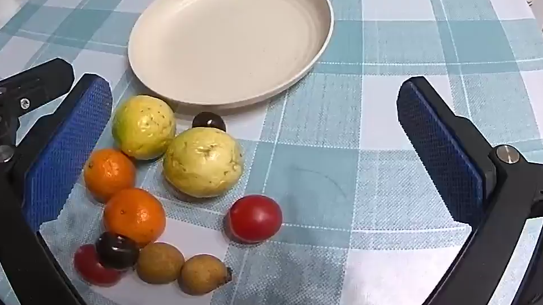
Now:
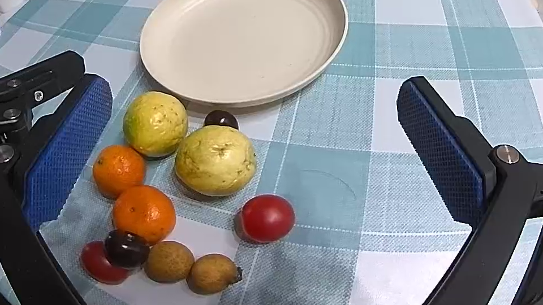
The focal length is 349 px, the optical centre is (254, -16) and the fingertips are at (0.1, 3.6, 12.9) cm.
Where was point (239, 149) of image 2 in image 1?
[225, 150]
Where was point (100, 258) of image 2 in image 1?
[93, 261]
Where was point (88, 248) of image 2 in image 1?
[81, 250]
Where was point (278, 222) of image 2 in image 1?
[266, 222]
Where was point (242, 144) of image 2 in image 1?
[228, 145]
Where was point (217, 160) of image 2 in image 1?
[203, 161]
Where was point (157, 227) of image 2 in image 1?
[147, 228]
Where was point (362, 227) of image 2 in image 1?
[351, 225]
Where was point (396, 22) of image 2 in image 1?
[384, 18]
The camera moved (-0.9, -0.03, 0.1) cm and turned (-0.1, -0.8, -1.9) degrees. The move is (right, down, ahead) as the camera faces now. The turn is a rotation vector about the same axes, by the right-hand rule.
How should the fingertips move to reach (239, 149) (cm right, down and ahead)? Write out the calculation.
Same point in image 1: (225, 150)
Lens distortion: too large to triangulate
Depth ≈ 19.1 cm
Right of the camera ≈ -0.9 cm
Down from the camera ≈ 9.9 cm
Offset = (right, down, depth) - fingertips = (-0.9, 9.9, 19.1) - (0.1, 3.6, 12.9) = (-1.0, 6.3, 6.2) cm
Is that point where the fingertips would close? no
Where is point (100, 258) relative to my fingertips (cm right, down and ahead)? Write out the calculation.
Same point in image 1: (93, 261)
Lens distortion: too large to triangulate
Depth ≈ 14.1 cm
Right of the camera ≈ -9.0 cm
Down from the camera ≈ 16.1 cm
Offset = (right, down, depth) - fingertips = (-9.0, 16.1, 14.1) - (0.1, 3.6, 12.9) = (-9.1, 12.5, 1.2) cm
Is that point where the fingertips would close? no
